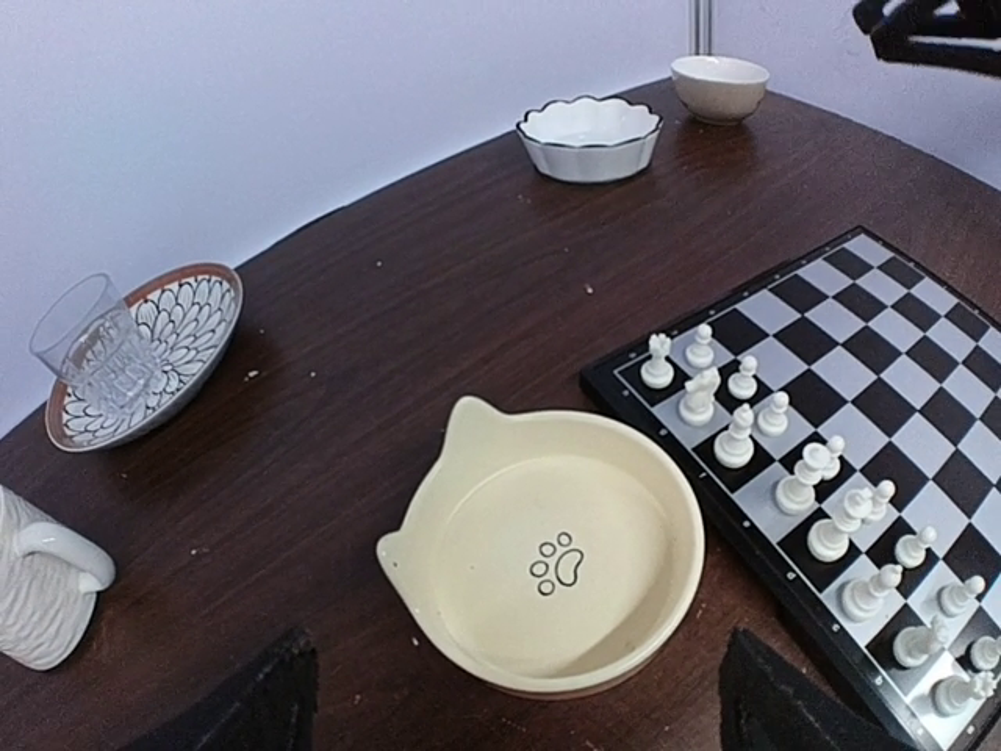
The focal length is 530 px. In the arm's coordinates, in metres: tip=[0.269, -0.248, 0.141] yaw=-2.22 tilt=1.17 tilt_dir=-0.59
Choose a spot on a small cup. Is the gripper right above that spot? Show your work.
Small cup: pixel (88, 340)
Where the gripper would land: (560, 728)
Error right in the picture: about -0.313 m
Error up in the picture: about 0.192 m
Picture right, in the arm's axes = (cos(yaw), sin(yaw)) = (cos(-2.22), sin(-2.22)) = (-0.605, -0.797)
Picture up, in the arm's axes = (-sin(yaw), cos(yaw)) = (0.797, -0.605)
Move = error right * picture right + error up * picture up = -0.313 * (-0.605, -0.797) + 0.192 * (0.797, -0.605) = (0.342, 0.133) m
New position = tip + move = (0.269, -0.248) + (0.342, 0.133) = (0.611, -0.115) m
Length of the move = sqrt(0.342^2 + 0.133^2) = 0.367 m
Lined up (within 0.02 m)? 0.367 >= 0.02, so no
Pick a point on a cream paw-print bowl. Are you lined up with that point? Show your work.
Cream paw-print bowl: pixel (543, 556)
Where the gripper would land: (560, 728)
Error right in the picture: about -0.005 m
Error up in the picture: about 0.076 m
Picture right, in the arm's axes = (cos(yaw), sin(yaw)) = (cos(-2.22), sin(-2.22)) = (-0.605, -0.797)
Picture up, in the arm's axes = (-sin(yaw), cos(yaw)) = (0.797, -0.605)
Move = error right * picture right + error up * picture up = -0.005 * (-0.605, -0.797) + 0.076 * (0.797, -0.605) = (0.064, -0.042) m
New position = tip + move = (0.269, -0.248) + (0.064, -0.042) = (0.333, -0.290) m
Length of the move = sqrt(0.064^2 + (-0.042)^2) = 0.077 m
Lined up (within 0.02 m)? 0.077 >= 0.02, so no
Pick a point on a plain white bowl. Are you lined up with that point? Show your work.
Plain white bowl: pixel (606, 155)
Where the gripper would land: (560, 728)
Error right in the picture: about 0.064 m
Error up in the picture: about 0.417 m
Picture right, in the arm's axes = (cos(yaw), sin(yaw)) = (cos(-2.22), sin(-2.22)) = (-0.605, -0.797)
Picture up, in the arm's axes = (-sin(yaw), cos(yaw)) = (0.797, -0.605)
Move = error right * picture right + error up * picture up = 0.064 * (-0.605, -0.797) + 0.417 * (0.797, -0.605) = (0.294, -0.303) m
New position = tip + move = (0.269, -0.248) + (0.294, -0.303) = (0.563, -0.551) m
Length of the move = sqrt(0.294^2 + (-0.303)^2) = 0.422 m
Lined up (within 0.02 m)? 0.422 >= 0.02, so no
